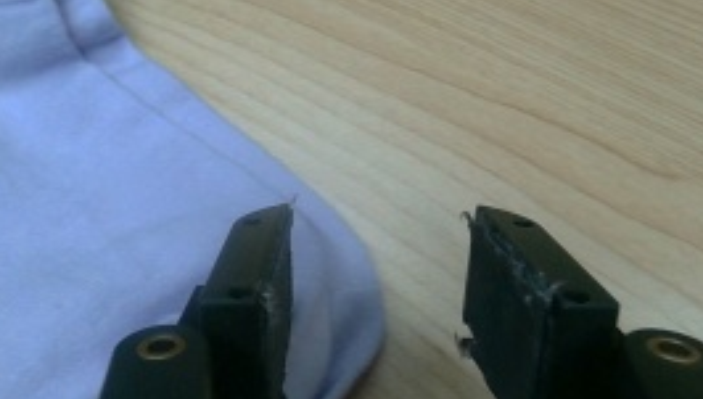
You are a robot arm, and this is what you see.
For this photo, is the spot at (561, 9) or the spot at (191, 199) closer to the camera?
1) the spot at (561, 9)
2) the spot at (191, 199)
2
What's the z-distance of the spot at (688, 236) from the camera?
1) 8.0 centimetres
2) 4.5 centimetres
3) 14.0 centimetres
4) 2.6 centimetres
3
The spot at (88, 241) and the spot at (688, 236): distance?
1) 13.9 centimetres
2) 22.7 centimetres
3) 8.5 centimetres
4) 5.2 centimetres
1
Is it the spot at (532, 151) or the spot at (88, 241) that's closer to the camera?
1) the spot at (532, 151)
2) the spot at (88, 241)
2
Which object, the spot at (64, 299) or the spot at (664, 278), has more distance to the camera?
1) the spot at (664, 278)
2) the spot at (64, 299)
1
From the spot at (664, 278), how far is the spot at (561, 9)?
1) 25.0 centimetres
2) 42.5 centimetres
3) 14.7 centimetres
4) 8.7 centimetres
4
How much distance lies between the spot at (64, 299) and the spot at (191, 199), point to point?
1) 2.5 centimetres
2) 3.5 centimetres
2
